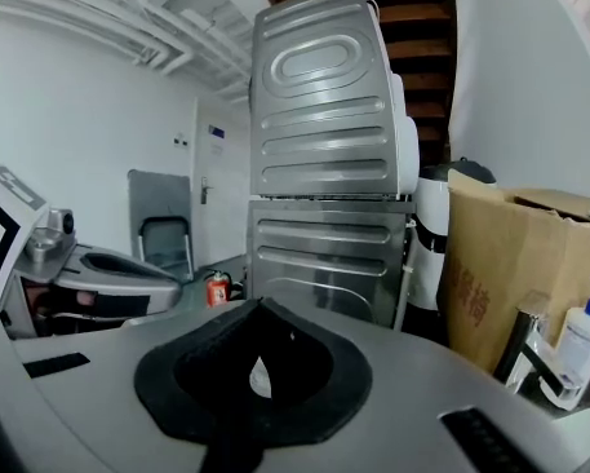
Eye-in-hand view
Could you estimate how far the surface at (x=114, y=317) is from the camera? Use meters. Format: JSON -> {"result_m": 0.10}
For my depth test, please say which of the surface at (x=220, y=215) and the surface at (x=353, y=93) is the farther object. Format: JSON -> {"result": "surface at (x=220, y=215)"}
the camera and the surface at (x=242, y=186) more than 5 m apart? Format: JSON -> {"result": false}
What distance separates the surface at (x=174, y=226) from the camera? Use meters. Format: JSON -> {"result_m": 1.58}
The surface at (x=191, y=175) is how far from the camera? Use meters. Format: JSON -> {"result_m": 1.87}
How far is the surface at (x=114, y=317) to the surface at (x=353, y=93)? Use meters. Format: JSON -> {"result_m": 0.67}
